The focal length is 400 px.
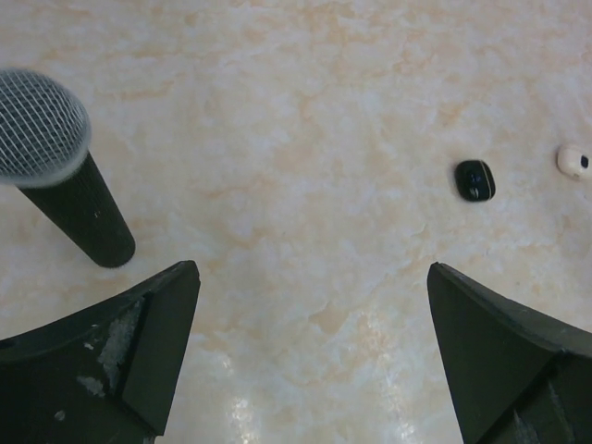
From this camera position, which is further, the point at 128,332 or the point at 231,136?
the point at 231,136

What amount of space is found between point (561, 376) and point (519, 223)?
48.2 centimetres

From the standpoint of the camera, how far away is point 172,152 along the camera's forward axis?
0.413m

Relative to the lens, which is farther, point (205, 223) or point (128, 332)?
point (205, 223)

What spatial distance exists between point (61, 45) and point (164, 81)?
10.8cm

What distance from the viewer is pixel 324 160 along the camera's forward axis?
45.0cm

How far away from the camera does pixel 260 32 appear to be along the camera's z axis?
0.485 meters

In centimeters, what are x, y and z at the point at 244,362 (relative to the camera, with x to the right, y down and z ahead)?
(-4.7, 12.8, 36.7)

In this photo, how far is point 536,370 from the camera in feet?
0.244

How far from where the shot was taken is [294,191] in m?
0.431

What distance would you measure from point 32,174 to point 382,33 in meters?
0.483

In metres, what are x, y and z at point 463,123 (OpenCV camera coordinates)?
(0.220, -0.129, 0.516)

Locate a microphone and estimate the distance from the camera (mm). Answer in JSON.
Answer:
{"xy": [41, 166], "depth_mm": 177}

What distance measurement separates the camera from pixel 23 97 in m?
0.173

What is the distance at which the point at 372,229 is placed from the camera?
43.8 cm

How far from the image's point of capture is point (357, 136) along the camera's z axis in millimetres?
471

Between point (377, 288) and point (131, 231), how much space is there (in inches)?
9.87

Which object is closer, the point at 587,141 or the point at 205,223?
the point at 205,223
